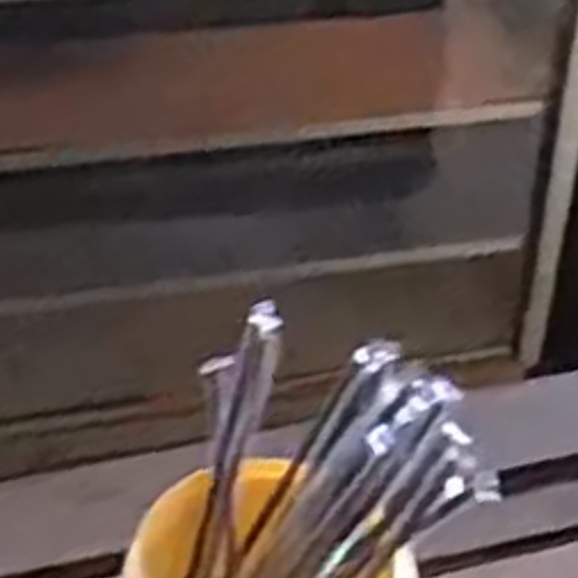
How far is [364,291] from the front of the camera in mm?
2037

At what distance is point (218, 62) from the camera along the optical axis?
2255 millimetres

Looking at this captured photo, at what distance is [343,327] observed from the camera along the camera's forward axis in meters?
2.037

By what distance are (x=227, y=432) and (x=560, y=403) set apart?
1.053ft

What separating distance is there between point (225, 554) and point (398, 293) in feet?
4.675

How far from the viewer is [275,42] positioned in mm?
2256

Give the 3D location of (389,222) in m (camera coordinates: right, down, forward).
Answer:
(0.177, -0.115, 2.367)

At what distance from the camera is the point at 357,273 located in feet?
6.669

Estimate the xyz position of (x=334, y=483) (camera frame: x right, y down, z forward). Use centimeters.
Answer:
(2.2, 9.2, 62.7)

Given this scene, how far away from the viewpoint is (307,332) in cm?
203.1

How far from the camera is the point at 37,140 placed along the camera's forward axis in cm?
224.1

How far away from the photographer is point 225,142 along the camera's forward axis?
2.317 metres

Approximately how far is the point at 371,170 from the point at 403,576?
1.789m

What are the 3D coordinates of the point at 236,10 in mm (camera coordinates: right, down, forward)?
(-87, -455, 2230)

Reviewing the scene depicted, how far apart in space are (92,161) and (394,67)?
0.533m

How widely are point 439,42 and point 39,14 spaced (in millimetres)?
649

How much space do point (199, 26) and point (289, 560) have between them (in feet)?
5.587

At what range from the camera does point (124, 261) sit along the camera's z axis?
7.659 ft
